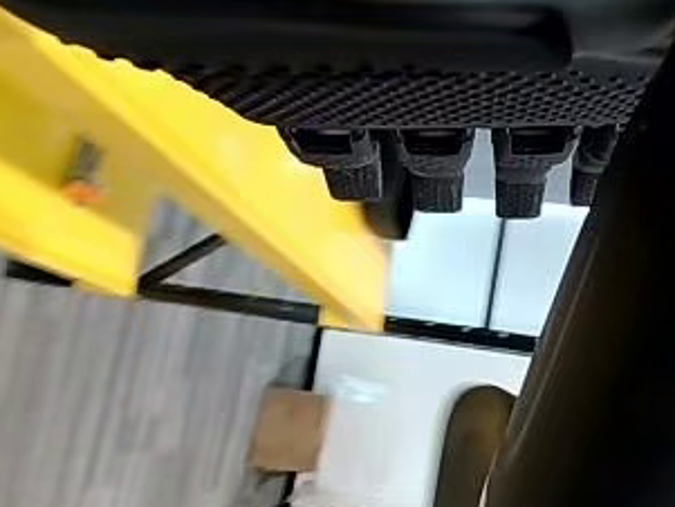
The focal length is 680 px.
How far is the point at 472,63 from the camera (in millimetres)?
61

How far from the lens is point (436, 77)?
7.4 centimetres

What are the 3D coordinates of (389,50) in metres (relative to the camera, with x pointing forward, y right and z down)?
(0.060, 0.005, -0.018)

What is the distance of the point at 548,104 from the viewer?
0.083 meters

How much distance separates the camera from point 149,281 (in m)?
1.039

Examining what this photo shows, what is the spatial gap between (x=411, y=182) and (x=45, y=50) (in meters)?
0.215

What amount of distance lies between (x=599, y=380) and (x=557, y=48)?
0.029m

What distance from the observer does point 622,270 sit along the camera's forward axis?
5.6 centimetres

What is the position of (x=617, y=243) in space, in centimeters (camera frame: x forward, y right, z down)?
(5.6, 2.4, -0.1)

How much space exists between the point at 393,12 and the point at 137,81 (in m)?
0.334

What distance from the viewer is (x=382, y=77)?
0.076 metres

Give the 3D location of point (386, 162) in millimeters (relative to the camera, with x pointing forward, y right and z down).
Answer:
(145, 11, -19)

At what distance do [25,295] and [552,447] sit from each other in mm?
1134

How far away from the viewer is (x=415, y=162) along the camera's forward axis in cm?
13.0

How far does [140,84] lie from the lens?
0.370 meters

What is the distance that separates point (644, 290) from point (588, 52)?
0.021 metres

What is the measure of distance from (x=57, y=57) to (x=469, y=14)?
0.300 m

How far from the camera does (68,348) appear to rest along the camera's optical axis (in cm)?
119.0
